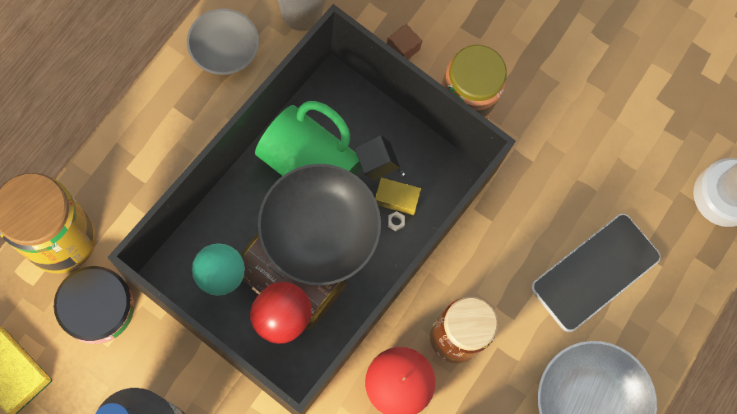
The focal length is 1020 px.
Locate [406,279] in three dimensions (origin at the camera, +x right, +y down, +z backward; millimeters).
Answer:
(41, 78, -1097)

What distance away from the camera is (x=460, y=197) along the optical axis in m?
1.24

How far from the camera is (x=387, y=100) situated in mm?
1262

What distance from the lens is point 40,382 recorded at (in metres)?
1.12

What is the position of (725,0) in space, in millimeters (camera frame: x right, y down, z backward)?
(465, -270, -1333)

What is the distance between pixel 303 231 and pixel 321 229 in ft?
0.07

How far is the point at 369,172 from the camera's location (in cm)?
115.9

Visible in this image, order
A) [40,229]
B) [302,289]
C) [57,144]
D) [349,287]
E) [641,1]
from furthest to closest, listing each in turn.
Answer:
[57,144] > [641,1] > [349,287] > [302,289] > [40,229]

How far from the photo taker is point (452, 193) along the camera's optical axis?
123.6 cm

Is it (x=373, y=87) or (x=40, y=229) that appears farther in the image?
(x=373, y=87)

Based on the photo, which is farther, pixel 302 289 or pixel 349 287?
pixel 349 287

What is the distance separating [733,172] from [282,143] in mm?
522

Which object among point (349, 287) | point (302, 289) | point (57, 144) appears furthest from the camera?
point (57, 144)

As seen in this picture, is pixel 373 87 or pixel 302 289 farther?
pixel 373 87

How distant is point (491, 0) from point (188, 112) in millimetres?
411

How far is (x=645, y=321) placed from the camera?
1.21 m

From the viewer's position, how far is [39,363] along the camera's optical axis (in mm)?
1155

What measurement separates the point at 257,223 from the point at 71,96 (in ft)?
3.06

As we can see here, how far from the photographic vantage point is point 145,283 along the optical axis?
106.6 cm

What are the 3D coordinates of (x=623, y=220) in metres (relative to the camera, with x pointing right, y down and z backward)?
(0.309, 0.016, -1.236)

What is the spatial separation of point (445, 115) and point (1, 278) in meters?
0.55

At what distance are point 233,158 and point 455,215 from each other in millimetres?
282

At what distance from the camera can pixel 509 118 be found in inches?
49.99
